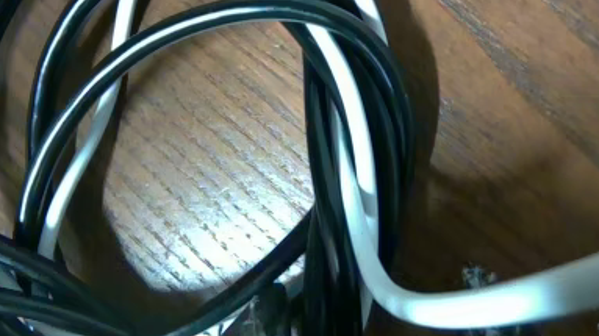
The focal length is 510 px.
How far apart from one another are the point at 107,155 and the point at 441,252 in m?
0.073

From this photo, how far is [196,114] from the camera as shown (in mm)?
108

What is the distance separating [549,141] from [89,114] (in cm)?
9.3

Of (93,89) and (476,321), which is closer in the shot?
(476,321)

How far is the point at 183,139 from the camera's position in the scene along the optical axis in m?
0.109

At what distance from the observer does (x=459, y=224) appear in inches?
3.71

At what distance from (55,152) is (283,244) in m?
0.049

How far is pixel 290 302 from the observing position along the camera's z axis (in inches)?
3.74

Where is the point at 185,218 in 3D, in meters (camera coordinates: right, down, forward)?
(-0.023, 0.010, 0.110)

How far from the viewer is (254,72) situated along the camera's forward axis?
10.4 centimetres

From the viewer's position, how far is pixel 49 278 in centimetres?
10.5

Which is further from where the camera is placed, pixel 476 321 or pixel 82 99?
pixel 82 99

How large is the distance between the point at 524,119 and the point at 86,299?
3.61 inches

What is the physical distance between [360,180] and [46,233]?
2.64 inches

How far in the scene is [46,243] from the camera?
0.111 m

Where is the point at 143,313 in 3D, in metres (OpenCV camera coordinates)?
(-0.033, 0.031, 0.113)

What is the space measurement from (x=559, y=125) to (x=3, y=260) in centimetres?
10.7

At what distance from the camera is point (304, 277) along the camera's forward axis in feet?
0.298

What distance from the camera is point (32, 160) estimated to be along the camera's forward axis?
4.20 inches

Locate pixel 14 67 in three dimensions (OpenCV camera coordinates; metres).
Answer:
(-0.062, -0.022, 0.119)
